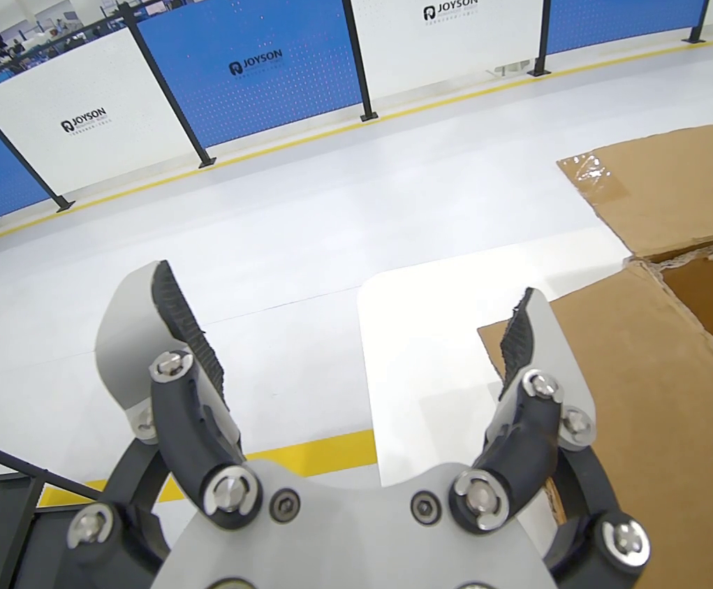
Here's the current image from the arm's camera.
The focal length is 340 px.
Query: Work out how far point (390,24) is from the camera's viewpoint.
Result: Around 224.4 centimetres
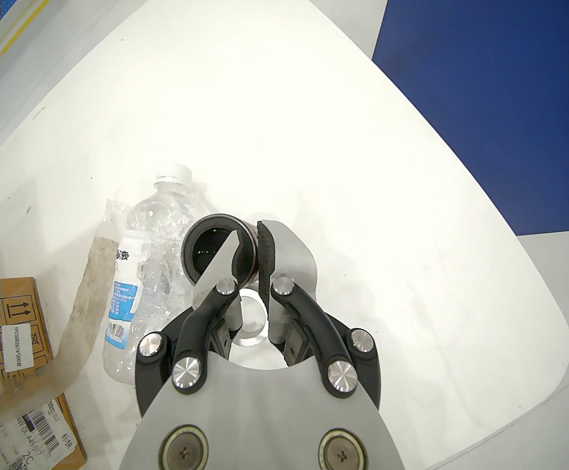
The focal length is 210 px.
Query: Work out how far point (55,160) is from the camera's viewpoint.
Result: Around 26.5 centimetres
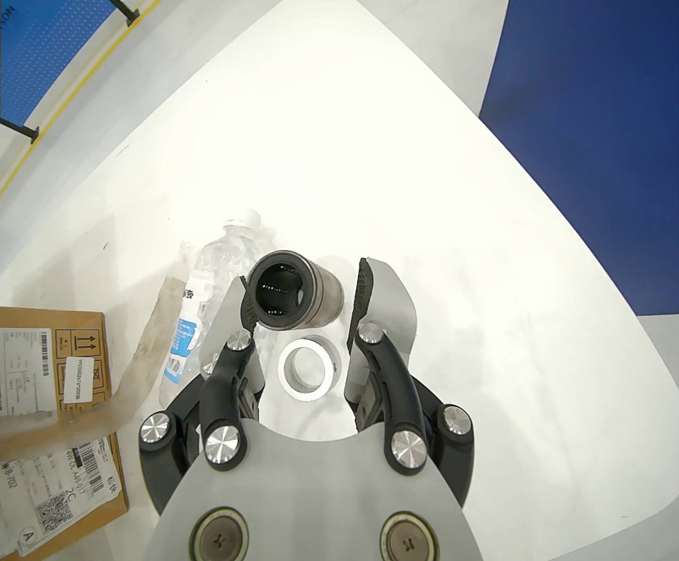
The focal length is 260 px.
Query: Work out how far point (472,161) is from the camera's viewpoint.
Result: Around 20.8 centimetres
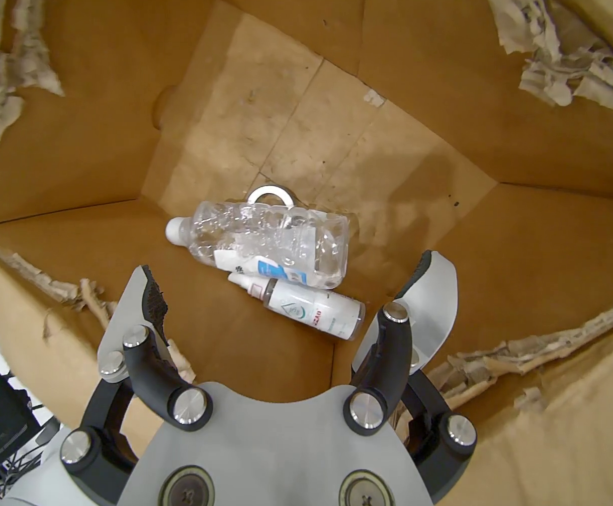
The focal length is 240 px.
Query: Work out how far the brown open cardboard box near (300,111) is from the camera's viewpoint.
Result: Around 21.1 centimetres
